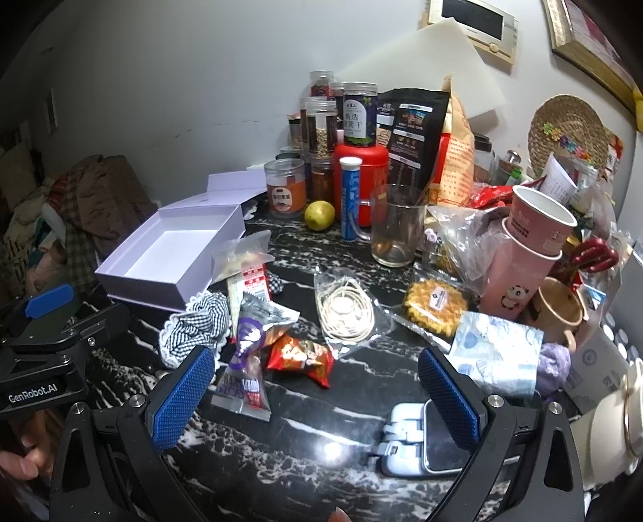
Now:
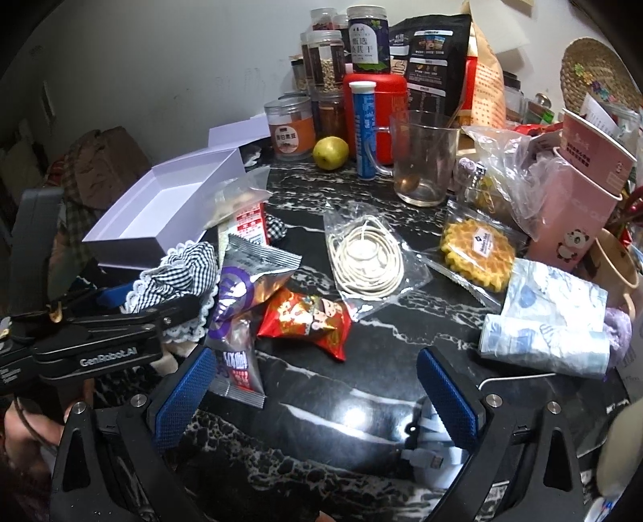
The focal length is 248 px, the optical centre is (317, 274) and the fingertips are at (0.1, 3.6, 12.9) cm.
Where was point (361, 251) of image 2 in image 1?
[341, 307]
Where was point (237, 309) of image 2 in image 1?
[253, 349]
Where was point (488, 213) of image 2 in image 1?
[447, 271]
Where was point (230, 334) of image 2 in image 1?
[247, 367]
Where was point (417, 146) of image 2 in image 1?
[391, 219]
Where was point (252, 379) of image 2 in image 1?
[262, 399]
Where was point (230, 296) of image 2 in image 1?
[247, 340]
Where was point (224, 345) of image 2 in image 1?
[243, 374]
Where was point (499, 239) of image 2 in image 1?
[453, 294]
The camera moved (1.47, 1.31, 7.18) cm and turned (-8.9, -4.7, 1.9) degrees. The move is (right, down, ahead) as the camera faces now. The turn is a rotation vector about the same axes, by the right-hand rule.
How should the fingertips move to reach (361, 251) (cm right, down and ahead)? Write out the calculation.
Same point in image 1: (341, 307)
Lens distortion: small
Corrected for the turn = (341, 307) rotated by (8.9, 4.7, -1.9) degrees = (362, 267)
Disparity in y = 267 - 251 = 16 px
Pixels from centre = 267 - 274 = -7 px
Depth = (focal length * move down - pixels from centre * move ahead) / disparity = (248 * 1.31 - (-7) * 7.18) / 16 = (324.88 - (-50.26)) / 16 = 375.14 / 16 = 23.4 cm
Right of the camera = (x - centre x) * depth / focal length = (361 - 317) * 23.4 / 248 = 4.2 cm
Down from the camera = (y - centre y) * depth / focal length = (251 - 274) * 23.4 / 248 = -2.2 cm
From the fingertips = (right, down, depth) - fingertips = (4.2, -2.2, 23.4) - (0.1, 3.6, 12.9) = (4.1, -5.8, 10.5) cm
If I closed now, would that point be between the fingertips? no
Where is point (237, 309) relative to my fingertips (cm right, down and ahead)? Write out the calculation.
Same point in image 1: (253, 349)
Lens distortion: small
Corrected for the turn = (253, 349) rotated by (8.9, 4.7, -1.9) degrees = (278, 309)
Disparity in x = 278 - 237 = 41 px
Pixels from centre = 278 - 317 = -39 px
Depth = (focal length * move right - pixels from centre * move ahead) / disparity = (248 * 1.47 - (-39) * 7.18) / 41 = (364.56 - (-280.02)) / 41 = 644.58 / 41 = 15.7 cm
Right of the camera ~ -5.3 cm
Down from the camera ~ 2.3 cm
From the fingertips = (right, down, depth) - fingertips = (-5.3, 2.3, 15.7) - (0.1, 3.6, 12.9) = (-5.4, -1.3, 2.8) cm
If I closed now, would that point be between the fingertips? no
